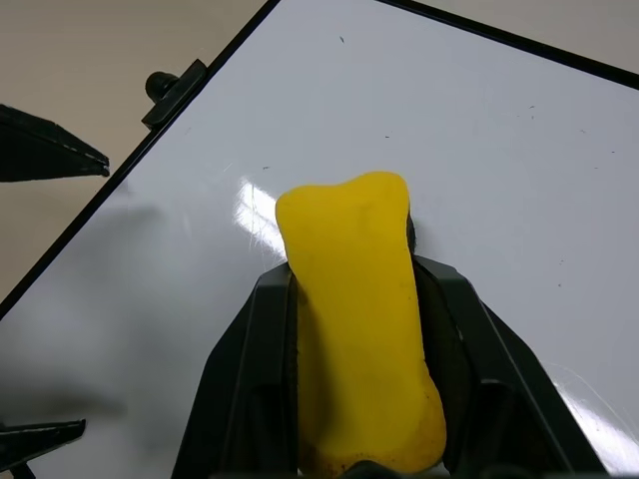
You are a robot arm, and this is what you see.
Tell me how far into the scene the eraser at (355, 299) sits, measured from the camera.
Its depth is about 83 mm.
How far away does the point at (289, 308) sit from the point where this was shot?
The depth is 77 mm.
Is the point at (319, 366) at a shallower depth than the point at (485, 253)? (Y/N)
Y.
Estimate how far from the lens the point at (319, 259) is.
Around 90 mm.
What's the distance to the point at (433, 27) from the camera position?
The camera is 134 mm from the point at (433, 27).
What's the distance from my viewpoint to the point at (517, 350)?
66 mm from the camera.
How far is the point at (362, 205) from where the picture was taken?
96 mm, roughly.
Determine the distance from the point at (517, 350) to the point at (362, 205).
46 mm
